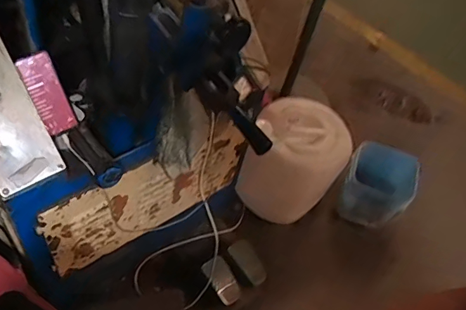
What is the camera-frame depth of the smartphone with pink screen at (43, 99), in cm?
87.0
